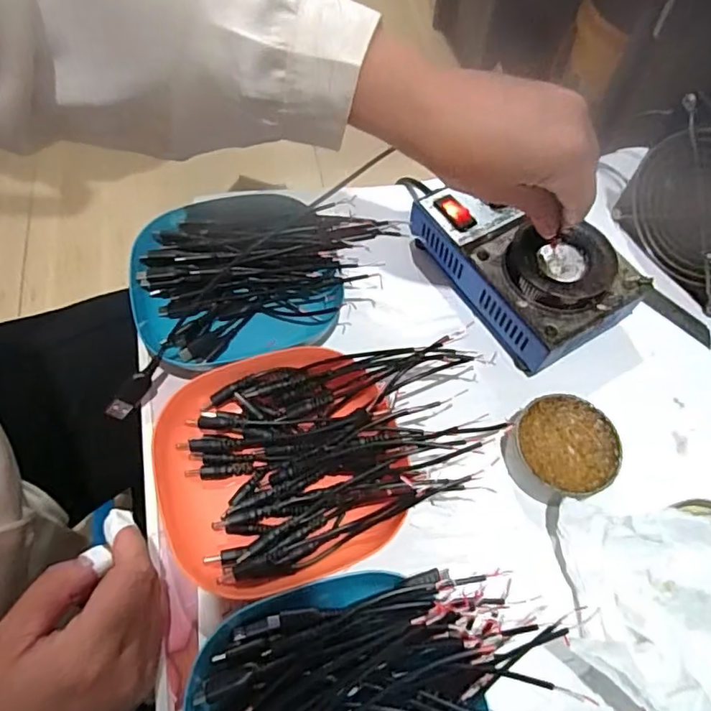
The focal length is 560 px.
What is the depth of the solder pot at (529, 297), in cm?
40.3
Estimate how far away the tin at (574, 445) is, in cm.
35.1
